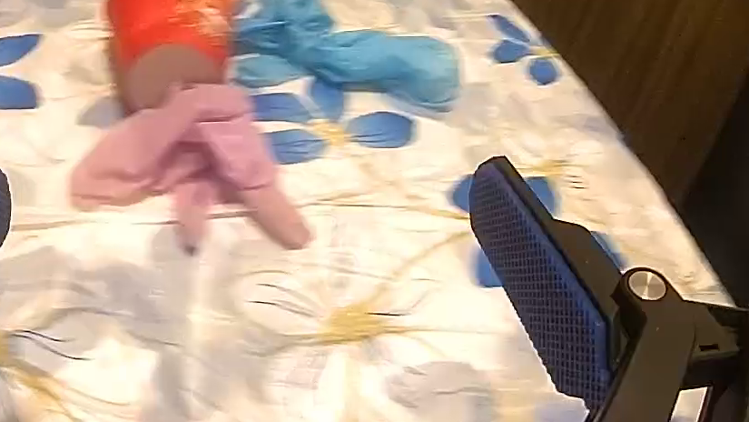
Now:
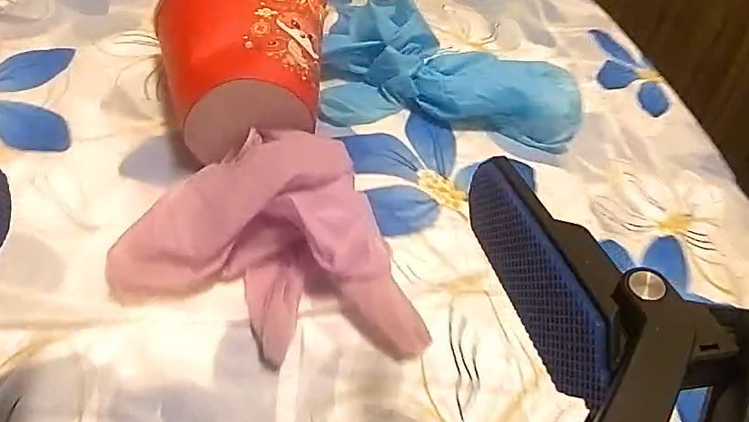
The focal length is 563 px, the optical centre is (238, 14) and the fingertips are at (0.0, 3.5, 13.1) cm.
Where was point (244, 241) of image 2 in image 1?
[170, 162]
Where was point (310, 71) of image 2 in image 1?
[222, 40]
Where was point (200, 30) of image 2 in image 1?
[136, 11]
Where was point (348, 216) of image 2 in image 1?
[246, 140]
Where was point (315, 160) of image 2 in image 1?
[222, 101]
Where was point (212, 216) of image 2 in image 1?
[146, 144]
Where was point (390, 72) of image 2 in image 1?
[294, 45]
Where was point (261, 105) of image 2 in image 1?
[181, 63]
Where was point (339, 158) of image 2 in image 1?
[242, 101]
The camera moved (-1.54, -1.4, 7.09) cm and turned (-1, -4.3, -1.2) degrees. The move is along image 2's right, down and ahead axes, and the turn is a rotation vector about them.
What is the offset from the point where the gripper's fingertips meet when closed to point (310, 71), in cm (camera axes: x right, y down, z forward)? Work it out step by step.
Same point in image 1: (222, 40)
Lens distortion: small
Without the rotation = (222, 40) rotated by (1, 4.3, 1.2) degrees = (264, 30)
Parallax in x = 264 - 310 = -46 px
Pixels from centre = 264 - 238 = 26 px
Depth = (focal length · move right - pixels from centre · move ahead) / parallax = (563 · (-1.54) - 26 · 7.09) / (-46) = (-867.02 - 184.34) / (-46) = -1051.36 / (-46) = 22.9 cm
Right of the camera = (x - centre x) · depth / focal length = (310 - 238) · 22.9 / 563 = 2.9 cm
Down from the camera = (y - centre y) · depth / focal length = (71 - 14) · 22.9 / 563 = 2.3 cm
Offset = (right, down, depth) - fingertips = (2.9, 2.3, 22.9) - (0.0, 3.5, 13.1) = (2.9, -1.2, 9.8) cm
Between the fingers? no
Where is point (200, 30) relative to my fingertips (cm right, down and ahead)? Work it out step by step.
Same point in image 1: (136, 11)
Lens distortion: small
Without the rotation = (136, 11) rotated by (1, 4.3, 1.2) degrees = (179, 0)
Parallax in y = 0 - 30 = -30 px
Pixels from centre = 0 - 14 = -14 px
Depth = (focal length · move down - pixels from centre · move ahead) / parallax = (563 · (-1.4) - (-14) · 7.09) / (-30) = (-788.2 - (-99.26)) / (-30) = -688.94 / (-30) = 23.0 cm
Right of the camera = (x - centre x) · depth / focal length = (200 - 238) · 23.0 / 563 = -1.6 cm
Down from the camera = (y - centre y) · depth / focal length = (30 - 14) · 23.0 / 563 = 0.7 cm
Offset = (right, down, depth) - fingertips = (-1.6, 0.7, 23.0) - (0.0, 3.5, 13.1) = (-1.6, -2.8, 9.9) cm
Between the fingers? no
